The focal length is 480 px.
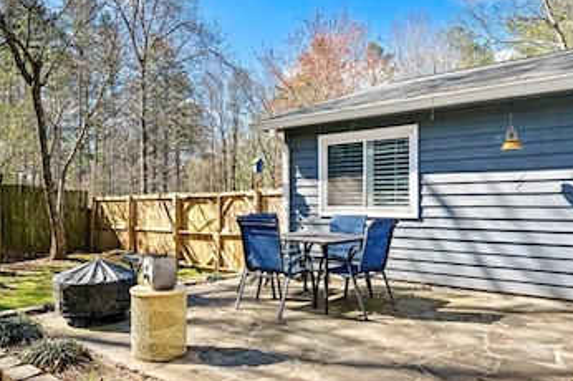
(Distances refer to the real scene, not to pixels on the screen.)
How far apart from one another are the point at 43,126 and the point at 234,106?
8.15 m

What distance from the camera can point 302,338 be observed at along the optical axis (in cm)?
377

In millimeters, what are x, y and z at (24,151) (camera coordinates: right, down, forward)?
(-6093, -895, 10634)

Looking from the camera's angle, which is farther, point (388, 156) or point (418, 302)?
point (388, 156)

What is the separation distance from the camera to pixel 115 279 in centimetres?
411

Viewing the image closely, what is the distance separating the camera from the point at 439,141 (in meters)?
5.93

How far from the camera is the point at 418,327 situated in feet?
13.6

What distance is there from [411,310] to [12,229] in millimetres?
7849

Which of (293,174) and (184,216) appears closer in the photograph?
(293,174)

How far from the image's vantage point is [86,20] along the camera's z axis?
30.9 feet

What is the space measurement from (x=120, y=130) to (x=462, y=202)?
10834mm

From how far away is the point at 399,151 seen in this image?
6.27 metres

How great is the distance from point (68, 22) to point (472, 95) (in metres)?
7.75

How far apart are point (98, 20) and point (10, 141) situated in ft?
10.8

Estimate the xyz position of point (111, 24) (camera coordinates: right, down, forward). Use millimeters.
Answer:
(-3947, -3728, 10536)

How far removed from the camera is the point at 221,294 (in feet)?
18.4

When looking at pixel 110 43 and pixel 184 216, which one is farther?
pixel 110 43

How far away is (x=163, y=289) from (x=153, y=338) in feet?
1.13

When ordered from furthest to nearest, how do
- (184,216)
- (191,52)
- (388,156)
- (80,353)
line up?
(191,52)
(184,216)
(388,156)
(80,353)

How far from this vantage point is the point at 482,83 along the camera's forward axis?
18.6ft

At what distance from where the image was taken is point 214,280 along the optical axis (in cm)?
664

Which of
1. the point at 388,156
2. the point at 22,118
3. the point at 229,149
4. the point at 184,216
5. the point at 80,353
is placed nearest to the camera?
the point at 80,353

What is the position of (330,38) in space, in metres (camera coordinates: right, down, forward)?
(1.32, -4.73, 15.26)
